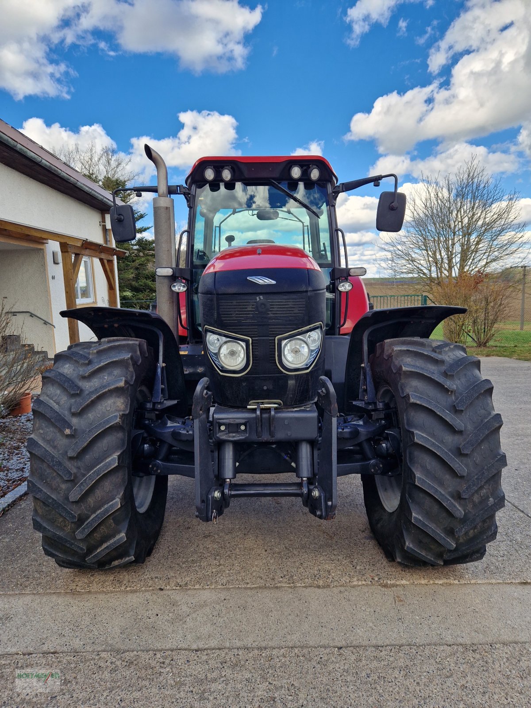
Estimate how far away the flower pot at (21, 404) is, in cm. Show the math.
Endpoints: (30, 392), (12, 415)
Actual span ≈ 39.1 cm
Span in the image = √((30 - 12)² + (415 - 392)²) = 29 px
Focal length ≈ 450 px
Distance from the camera = focal length × actual span / span in the image = 450 × 39.1 / 29 = 606.7 cm
